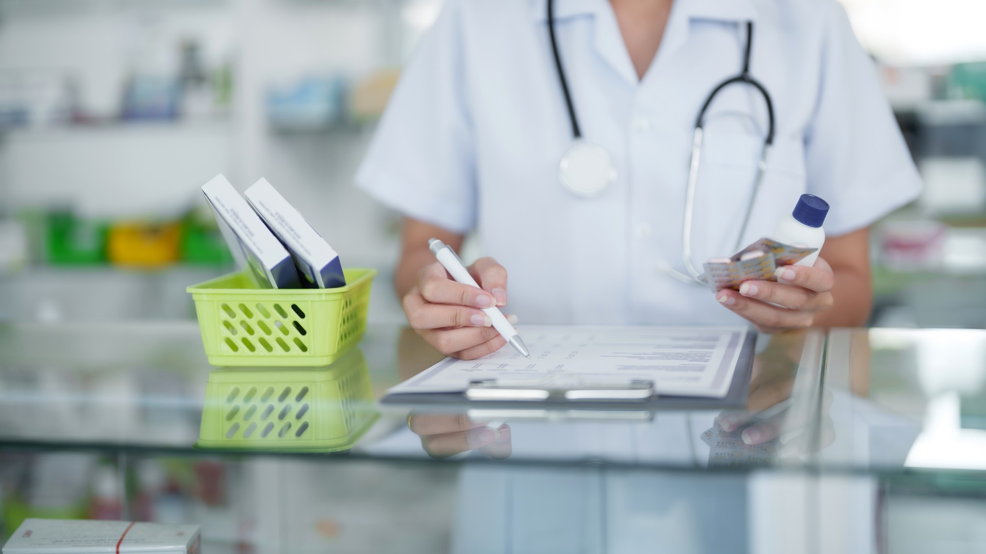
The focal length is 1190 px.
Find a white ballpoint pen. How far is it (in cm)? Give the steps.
Pixel: (468, 280)
Edges: (431, 239), (530, 357)
Apparent size = sqrt((530 - 431)**2 + (357 - 239)**2) = 154 px
Physical size ~ 12.1 cm
Depth = focal length * physical size / apparent size = 1190 * 12.1 / 154 = 93.5 cm
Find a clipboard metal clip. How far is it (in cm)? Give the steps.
Pixel: (559, 390)
Edges: (467, 390), (652, 390)
Apparent size = 652 - 467 = 185 px
Physical size ~ 11.5 cm
Depth = focal length * physical size / apparent size = 1190 * 11.5 / 185 = 74.0 cm
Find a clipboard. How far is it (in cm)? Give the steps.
Pixel: (584, 393)
Edges: (380, 402), (746, 384)
Apparent size = sqrt((746 - 380)**2 + (402 - 384)**2) = 366 px
Physical size ~ 22.7 cm
Depth = focal length * physical size / apparent size = 1190 * 22.7 / 366 = 73.8 cm
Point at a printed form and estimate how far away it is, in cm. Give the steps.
Pixel: (602, 361)
Edges: (392, 390), (740, 349)
Apparent size = sqrt((740 - 392)**2 + (390 - 349)**2) = 350 px
Physical size ~ 25.1 cm
Depth = focal length * physical size / apparent size = 1190 * 25.1 / 350 = 85.3 cm
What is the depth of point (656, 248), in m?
1.235
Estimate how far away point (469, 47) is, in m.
1.296
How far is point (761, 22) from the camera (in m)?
1.262
